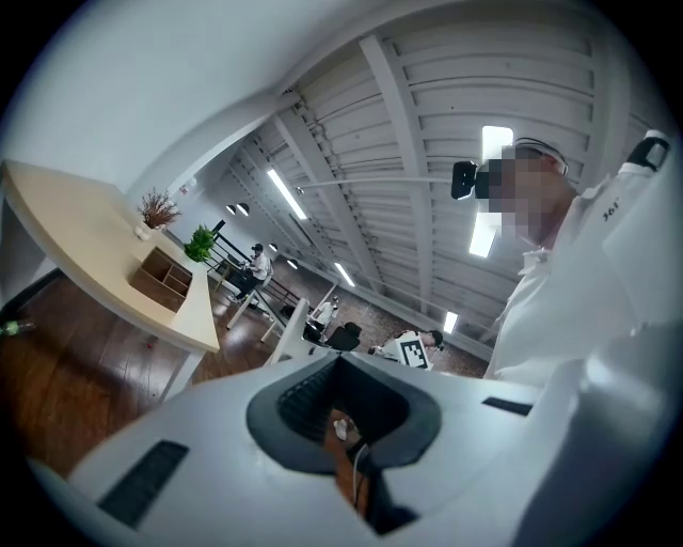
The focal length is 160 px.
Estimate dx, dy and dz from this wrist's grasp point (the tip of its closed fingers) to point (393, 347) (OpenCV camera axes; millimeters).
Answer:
(80, 72, 136)

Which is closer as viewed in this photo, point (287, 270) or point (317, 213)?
point (317, 213)

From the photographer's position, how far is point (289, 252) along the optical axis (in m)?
5.746

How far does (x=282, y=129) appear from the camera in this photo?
1.714m

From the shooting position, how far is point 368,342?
4198mm

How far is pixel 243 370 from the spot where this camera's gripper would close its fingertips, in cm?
199.2

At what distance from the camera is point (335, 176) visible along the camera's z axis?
248.3cm

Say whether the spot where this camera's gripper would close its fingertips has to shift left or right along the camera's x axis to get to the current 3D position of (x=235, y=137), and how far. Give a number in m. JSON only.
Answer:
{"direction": "left", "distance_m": 1.235}

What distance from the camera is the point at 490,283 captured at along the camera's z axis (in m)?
2.081

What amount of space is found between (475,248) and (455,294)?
218.7cm

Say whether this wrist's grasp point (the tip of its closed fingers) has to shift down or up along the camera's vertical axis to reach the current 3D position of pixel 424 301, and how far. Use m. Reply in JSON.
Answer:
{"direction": "down", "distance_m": 0.617}

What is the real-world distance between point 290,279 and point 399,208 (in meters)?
4.545

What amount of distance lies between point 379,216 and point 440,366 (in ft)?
12.696

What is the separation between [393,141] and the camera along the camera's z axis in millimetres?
1471

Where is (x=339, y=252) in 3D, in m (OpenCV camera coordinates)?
(-0.005, -0.648, 5.199)

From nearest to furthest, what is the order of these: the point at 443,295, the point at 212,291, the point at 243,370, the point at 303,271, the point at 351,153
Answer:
1. the point at 243,370
2. the point at 351,153
3. the point at 212,291
4. the point at 443,295
5. the point at 303,271

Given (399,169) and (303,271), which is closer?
(399,169)

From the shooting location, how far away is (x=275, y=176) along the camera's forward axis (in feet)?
7.999

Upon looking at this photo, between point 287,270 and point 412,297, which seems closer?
point 412,297

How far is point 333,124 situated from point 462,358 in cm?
542.3

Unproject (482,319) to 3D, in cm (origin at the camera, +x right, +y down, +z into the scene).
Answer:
(323.3, 107.5, 286.4)

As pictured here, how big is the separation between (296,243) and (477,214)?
5.161m

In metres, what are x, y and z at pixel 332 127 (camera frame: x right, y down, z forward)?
(-0.100, -1.920, 1.706)

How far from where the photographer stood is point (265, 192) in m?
4.736

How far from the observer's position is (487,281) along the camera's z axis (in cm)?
211.0

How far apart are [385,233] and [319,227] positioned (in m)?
2.239

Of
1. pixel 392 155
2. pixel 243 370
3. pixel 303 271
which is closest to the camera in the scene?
pixel 243 370
